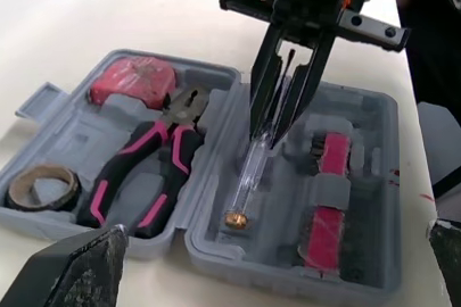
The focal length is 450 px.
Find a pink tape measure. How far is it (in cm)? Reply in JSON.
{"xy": [134, 80], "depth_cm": 35.1}
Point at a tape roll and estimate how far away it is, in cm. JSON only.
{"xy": [31, 198], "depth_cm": 26.5}
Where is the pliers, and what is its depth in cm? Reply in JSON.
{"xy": [156, 147], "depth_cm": 30.5}
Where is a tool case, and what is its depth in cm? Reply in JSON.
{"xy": [389, 209], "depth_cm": 27.3}
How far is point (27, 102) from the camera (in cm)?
31.2
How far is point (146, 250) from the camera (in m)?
0.245
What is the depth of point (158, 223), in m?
0.256
